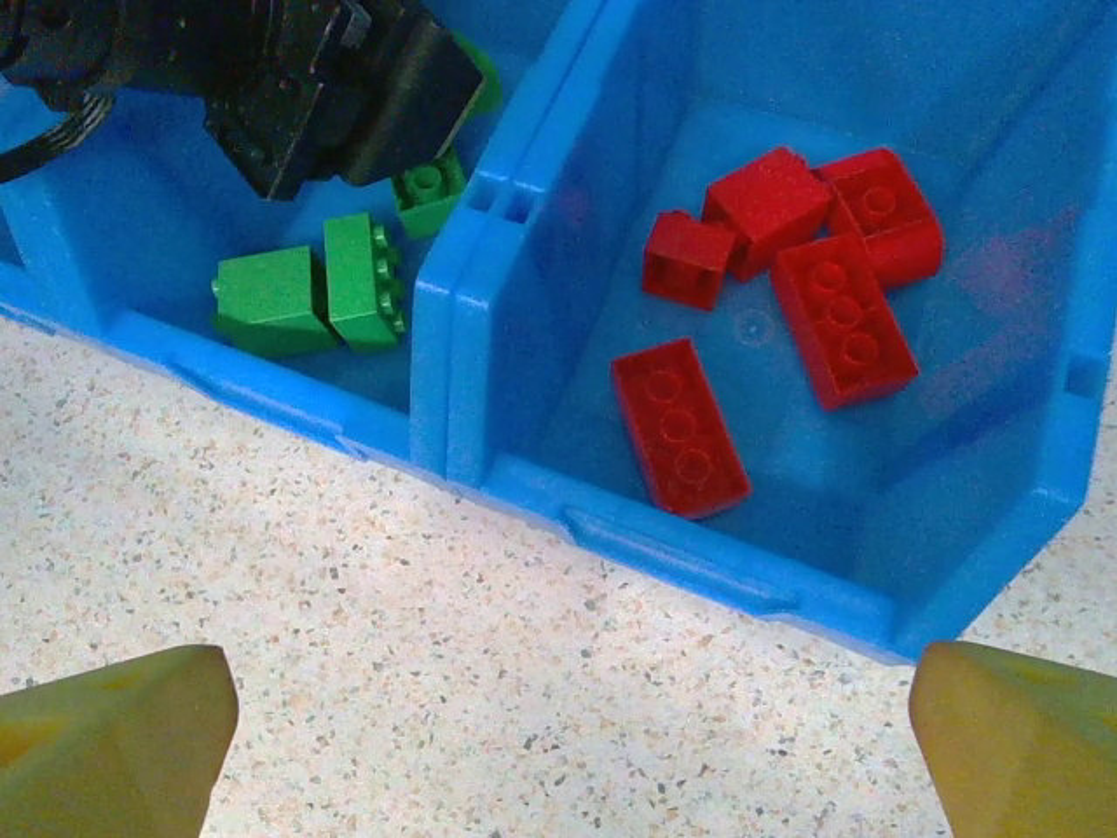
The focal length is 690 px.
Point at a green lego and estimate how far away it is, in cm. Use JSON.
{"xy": [362, 261], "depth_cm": 27.0}
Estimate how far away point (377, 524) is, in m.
0.272
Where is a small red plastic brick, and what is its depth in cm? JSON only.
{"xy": [695, 479], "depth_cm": 24.2}
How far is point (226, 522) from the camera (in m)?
0.277
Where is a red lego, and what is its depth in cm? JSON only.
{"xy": [774, 201], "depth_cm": 26.6}
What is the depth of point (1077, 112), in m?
0.203
